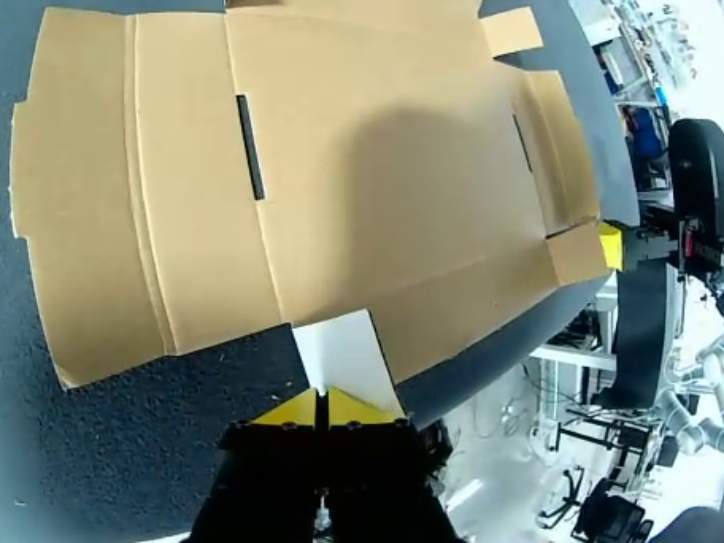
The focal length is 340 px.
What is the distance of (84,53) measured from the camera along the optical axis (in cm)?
7.3

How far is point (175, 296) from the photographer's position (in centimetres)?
9.9

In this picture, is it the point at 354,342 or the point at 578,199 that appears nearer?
the point at 354,342

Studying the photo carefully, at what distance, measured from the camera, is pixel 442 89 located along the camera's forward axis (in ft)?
0.543

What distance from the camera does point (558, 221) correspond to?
22.8cm

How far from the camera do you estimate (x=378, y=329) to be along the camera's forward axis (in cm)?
13.8

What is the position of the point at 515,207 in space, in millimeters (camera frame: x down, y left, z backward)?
(-40, -98, -194)

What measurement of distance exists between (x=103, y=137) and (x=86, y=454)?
0.118m

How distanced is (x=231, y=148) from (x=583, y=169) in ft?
0.868

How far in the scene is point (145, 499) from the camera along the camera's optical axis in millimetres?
88

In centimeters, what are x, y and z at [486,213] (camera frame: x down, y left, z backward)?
(-3.2, -7.1, -17.8)

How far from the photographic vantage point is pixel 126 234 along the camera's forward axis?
91 millimetres

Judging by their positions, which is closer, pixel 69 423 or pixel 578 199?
pixel 69 423

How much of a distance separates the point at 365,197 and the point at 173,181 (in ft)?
0.249

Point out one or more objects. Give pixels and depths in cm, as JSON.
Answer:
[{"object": "box", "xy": [577, 256], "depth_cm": 19.5}]

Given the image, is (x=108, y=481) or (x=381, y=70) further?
(x=381, y=70)

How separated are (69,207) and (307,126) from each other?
95 millimetres

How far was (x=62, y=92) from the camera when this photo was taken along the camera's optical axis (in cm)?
7.1
